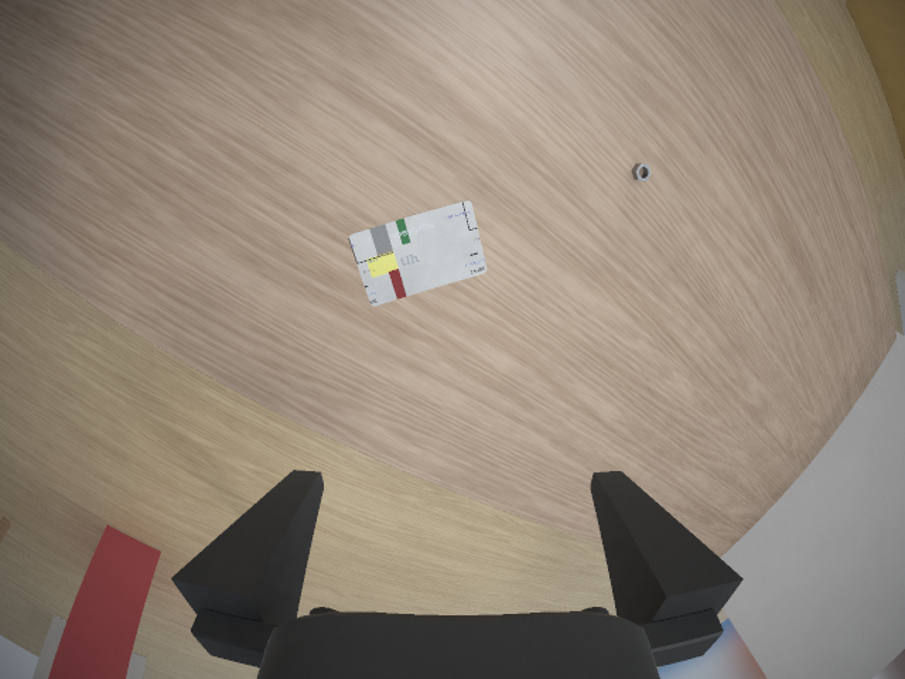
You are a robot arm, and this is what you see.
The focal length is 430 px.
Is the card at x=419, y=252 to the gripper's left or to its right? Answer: It's left for the card at x=419, y=252.
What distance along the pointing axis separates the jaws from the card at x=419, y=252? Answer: About 21.5 centimetres along the axis.
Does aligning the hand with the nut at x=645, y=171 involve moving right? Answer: Yes.
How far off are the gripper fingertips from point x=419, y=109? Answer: About 23.7 centimetres straight-line.
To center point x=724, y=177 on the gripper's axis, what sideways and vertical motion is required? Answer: That's 23.3 centimetres right and 7.3 centimetres up.
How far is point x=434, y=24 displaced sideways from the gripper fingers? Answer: Probably 1.4 centimetres left.
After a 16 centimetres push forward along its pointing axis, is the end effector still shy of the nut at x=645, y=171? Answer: Yes.
